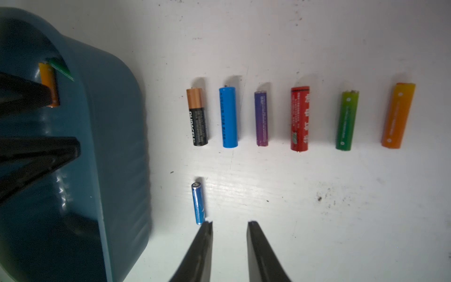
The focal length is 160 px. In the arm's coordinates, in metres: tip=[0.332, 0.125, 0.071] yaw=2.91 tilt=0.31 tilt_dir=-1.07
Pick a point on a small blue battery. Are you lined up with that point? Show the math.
Small blue battery: at (198, 202)
Where the gripper would land: (240, 179)
Gap right in the picture ≈ -0.041 m
Gap up in the picture ≈ -0.025 m
Picture right, in the arm's axes = (cos(yaw), sin(yaw)) = (cos(2.91), sin(2.91)) = (-0.973, 0.230)
Picture up, in the arm's axes = (-sin(yaw), cos(yaw)) = (-0.230, -0.973)
Move = gap right * picture right + gap up * picture up = -0.041 * (-0.973, 0.230) + (-0.025) * (-0.230, -0.973) = (0.046, 0.015) m
New position = tip + move = (0.332, 0.125) + (0.046, 0.015) = (0.378, 0.140) m
Length of the move = sqrt(0.046^2 + 0.015^2) = 0.048 m
Lined up (within 0.02 m)? 0.048 >= 0.02, so no
